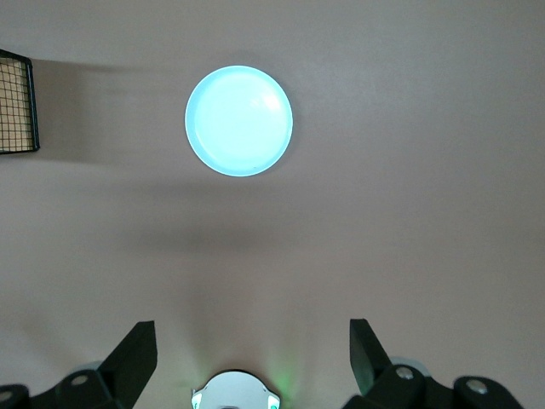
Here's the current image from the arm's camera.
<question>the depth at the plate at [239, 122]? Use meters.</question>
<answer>Around 0.572 meters.</answer>
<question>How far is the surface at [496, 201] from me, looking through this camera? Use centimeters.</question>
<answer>Around 59.9 centimeters.</answer>
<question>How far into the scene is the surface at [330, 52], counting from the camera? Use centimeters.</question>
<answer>Around 54.7 centimeters.</answer>
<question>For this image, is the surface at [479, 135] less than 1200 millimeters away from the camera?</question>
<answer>Yes.</answer>
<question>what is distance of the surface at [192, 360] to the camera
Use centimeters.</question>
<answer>Around 69.5 centimeters.</answer>
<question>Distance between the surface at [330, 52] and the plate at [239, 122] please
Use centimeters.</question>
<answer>Around 19.2 centimeters.</answer>
